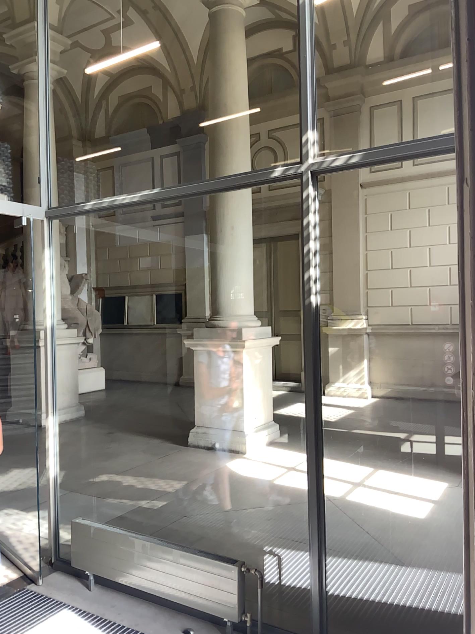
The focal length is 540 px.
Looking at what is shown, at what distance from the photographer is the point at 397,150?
2.36 meters

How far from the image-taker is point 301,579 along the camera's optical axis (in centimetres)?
330

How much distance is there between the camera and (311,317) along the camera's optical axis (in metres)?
2.51

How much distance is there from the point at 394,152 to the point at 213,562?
2.18 meters

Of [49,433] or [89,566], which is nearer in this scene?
[89,566]

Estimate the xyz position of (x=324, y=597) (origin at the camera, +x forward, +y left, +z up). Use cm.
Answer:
(269, -43, -139)

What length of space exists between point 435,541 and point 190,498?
203 centimetres

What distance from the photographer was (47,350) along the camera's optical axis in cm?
354

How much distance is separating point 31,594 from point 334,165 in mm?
2956

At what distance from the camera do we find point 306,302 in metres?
2.50

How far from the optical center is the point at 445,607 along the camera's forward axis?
2.97m

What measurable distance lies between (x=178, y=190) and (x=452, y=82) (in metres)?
1.67

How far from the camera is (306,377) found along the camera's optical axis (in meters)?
2.51

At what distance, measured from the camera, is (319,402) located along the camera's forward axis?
2.55 meters

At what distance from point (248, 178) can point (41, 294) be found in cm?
170

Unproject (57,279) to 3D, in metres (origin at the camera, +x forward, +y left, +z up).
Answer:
(3.64, 1.22, 0.26)

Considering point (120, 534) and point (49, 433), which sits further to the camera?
point (49, 433)

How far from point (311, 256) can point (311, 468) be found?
1.01 m

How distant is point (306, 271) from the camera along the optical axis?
8.15ft

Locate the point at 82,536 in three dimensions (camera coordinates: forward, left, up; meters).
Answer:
(3.28, 0.94, -1.33)
